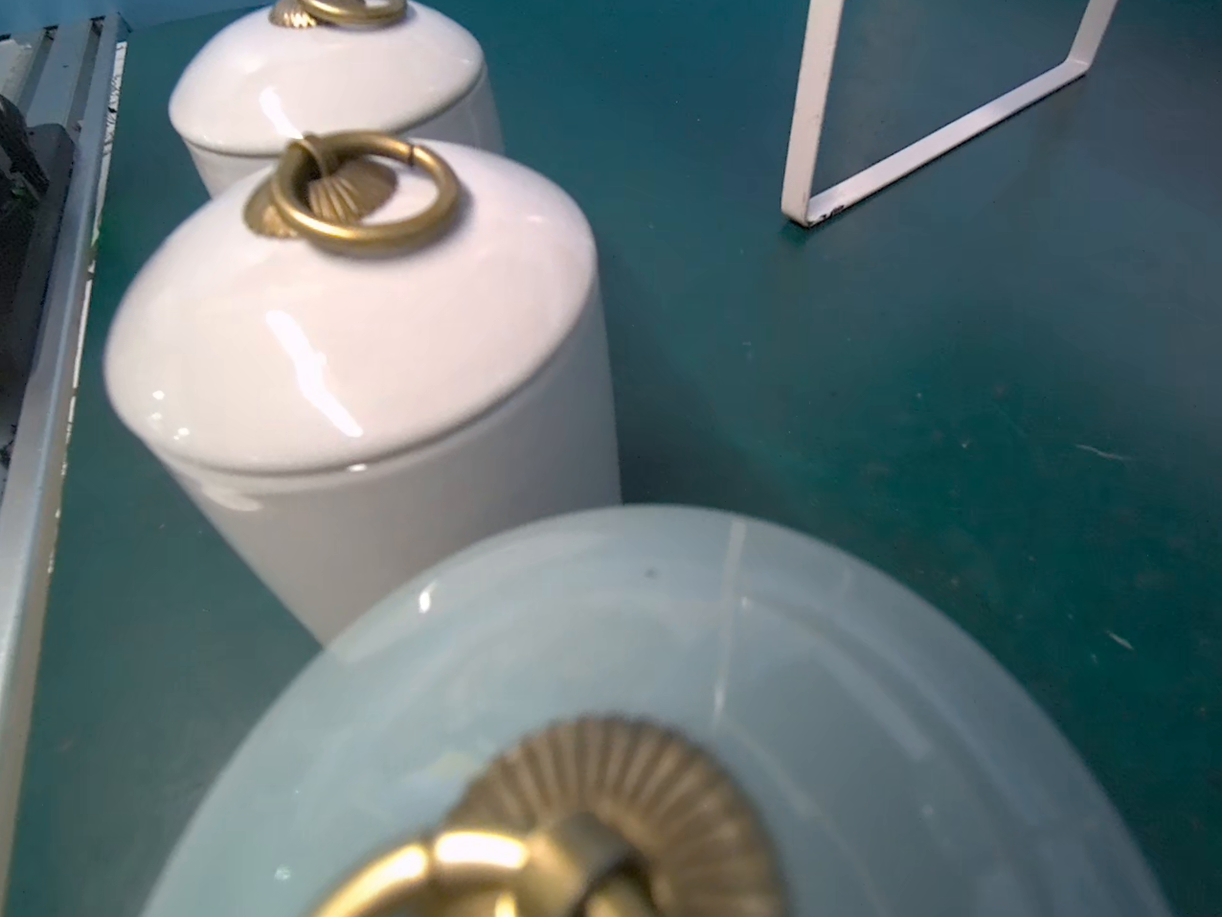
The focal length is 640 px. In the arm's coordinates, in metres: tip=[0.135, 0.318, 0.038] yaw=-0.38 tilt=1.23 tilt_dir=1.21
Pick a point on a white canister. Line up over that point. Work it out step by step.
White canister: pixel (347, 55)
Going straight down, the gripper lands at: (633, 893)
Error right in the picture ≈ -0.062 m
Error up in the picture ≈ 0.137 m
Picture right, in the arm's axes = (cos(yaw), sin(yaw)) = (cos(-0.38), sin(-0.38)) = (0.929, -0.371)
Picture up, in the arm's axes = (-sin(yaw), cos(yaw)) = (0.371, 0.929)
Move = error right × picture right + error up × picture up = -0.062 × (0.929, -0.371) + 0.137 × (0.371, 0.929) = (-0.007, 0.150) m
Target = tip + move = (0.135, 0.318) + (-0.007, 0.150) = (0.128, 0.468) m
Distance to move = √((-0.007)² + 0.150²) = 0.150 m
Lined up already (within 0.02 m)? 0.150 ≥ 0.02, so no
